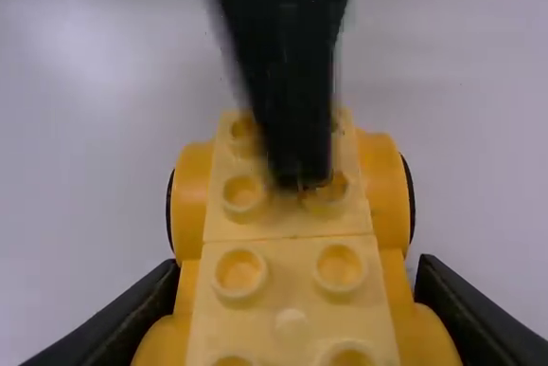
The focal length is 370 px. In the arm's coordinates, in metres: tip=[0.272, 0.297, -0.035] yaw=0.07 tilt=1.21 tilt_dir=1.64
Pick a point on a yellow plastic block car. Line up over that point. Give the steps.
Yellow plastic block car: pixel (290, 289)
Going straight down, the gripper lands at: (301, 279)
Error right in the image ≈ -0.001 m
Error up in the image ≈ -0.015 m
Image right, in the arm's axes = (cos(yaw), sin(yaw)) = (cos(0.07), sin(0.07)) = (0.998, 0.070)
Image up, in the arm's axes = (-sin(yaw), cos(yaw)) = (-0.070, 0.998)
Move = error right × image right + error up × image up = -0.001 × (0.998, 0.070) + (-0.015) × (-0.070, 0.998) = (0.000, -0.015) m
Target = tip + move = (0.272, 0.297) + (0.000, -0.015) = (0.272, 0.282) m
Length of the move = √(0.000² + (-0.015)²) = 0.015 m
Lined up already (within 0.02 m)? 0.015 < 0.02, so yes
